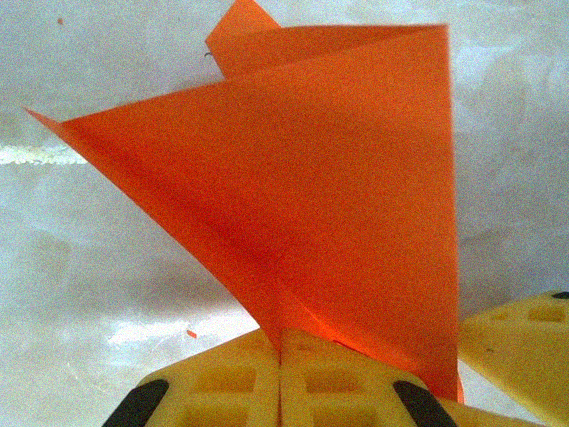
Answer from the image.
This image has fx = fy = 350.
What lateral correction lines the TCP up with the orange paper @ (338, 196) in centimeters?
right 1.3
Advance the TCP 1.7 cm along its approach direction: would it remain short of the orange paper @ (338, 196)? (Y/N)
N
